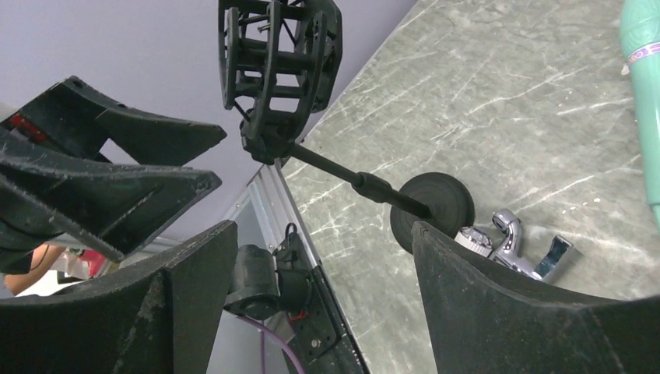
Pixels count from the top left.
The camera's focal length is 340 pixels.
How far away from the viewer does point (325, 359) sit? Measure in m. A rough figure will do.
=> I'd say 0.47 meters.
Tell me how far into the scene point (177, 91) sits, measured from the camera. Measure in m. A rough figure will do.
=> It's 0.55 meters away.
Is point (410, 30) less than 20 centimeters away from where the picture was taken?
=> no
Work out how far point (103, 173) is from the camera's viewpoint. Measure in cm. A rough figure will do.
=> Maybe 20 centimeters.
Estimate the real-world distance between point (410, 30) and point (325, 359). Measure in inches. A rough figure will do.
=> Estimated: 21 inches.
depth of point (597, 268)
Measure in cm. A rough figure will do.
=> Roughly 31 centimeters from the viewpoint.
